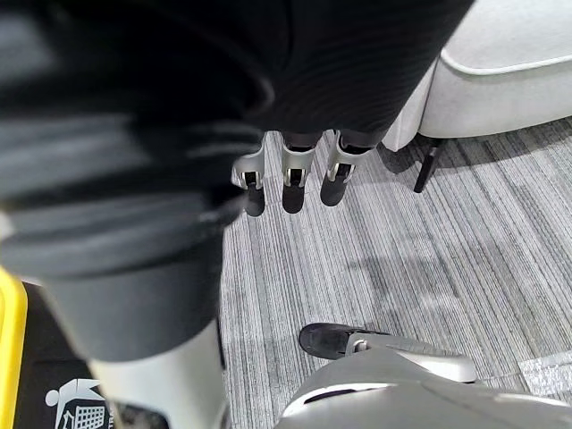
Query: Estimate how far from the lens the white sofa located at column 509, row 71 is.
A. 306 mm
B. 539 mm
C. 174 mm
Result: A
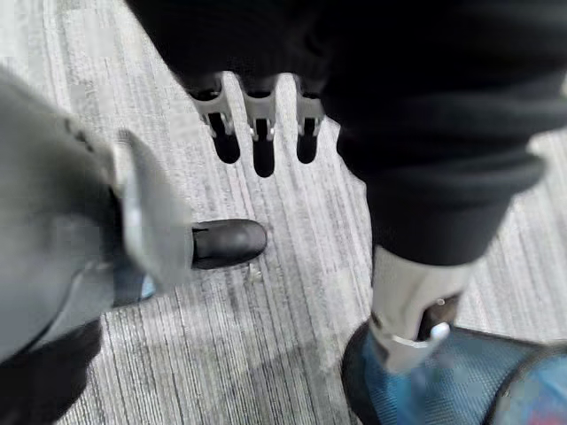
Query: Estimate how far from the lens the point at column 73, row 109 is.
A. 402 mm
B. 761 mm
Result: A
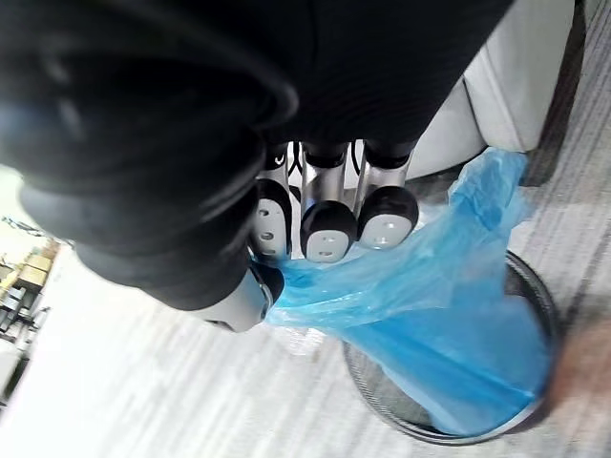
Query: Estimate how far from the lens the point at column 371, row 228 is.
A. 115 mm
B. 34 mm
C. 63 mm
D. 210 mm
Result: A
